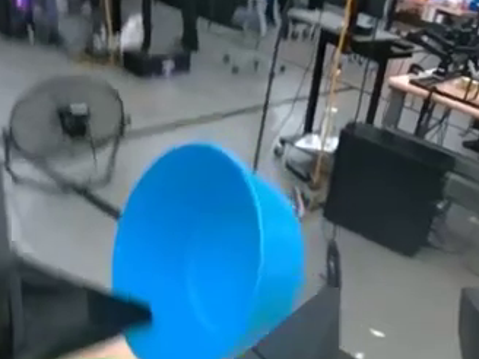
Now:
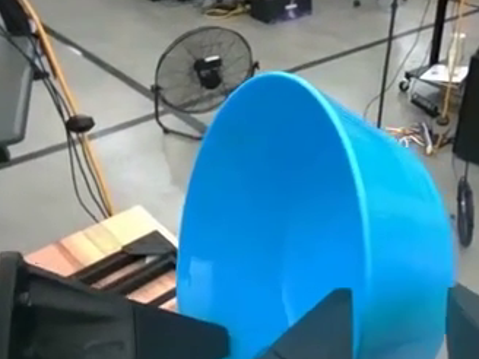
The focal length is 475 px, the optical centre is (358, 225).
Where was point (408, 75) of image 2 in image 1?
[282, 141]
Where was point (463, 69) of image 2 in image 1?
[334, 140]
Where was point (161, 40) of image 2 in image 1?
[17, 81]
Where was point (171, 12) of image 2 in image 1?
[31, 54]
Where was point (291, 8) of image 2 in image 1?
[168, 67]
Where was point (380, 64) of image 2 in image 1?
[256, 129]
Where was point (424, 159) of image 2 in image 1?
[295, 221]
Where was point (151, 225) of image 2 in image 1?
hidden
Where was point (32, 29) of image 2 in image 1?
out of view
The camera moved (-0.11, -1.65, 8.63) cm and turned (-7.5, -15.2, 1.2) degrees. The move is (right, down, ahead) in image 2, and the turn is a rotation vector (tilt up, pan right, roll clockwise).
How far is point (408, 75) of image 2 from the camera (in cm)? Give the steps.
Same point in image 1: (282, 141)
Lens distortion: small
With the camera's turn undone = (282, 141) rotated by (7.5, 15.2, -1.2) degrees = (406, 76)
Disparity in x = 406 - 408 = -2 px, too small to triangulate
Depth ~ 320.4 cm
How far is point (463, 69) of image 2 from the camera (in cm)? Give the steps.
Same point in image 1: (334, 140)
Lens distortion: small
With the camera's turn undone = (334, 140) rotated by (7.5, 15.2, -1.2) degrees = (461, 70)
Disparity in x = 461 - 463 = -2 px, too small to triangulate
Depth ~ 297.3 cm
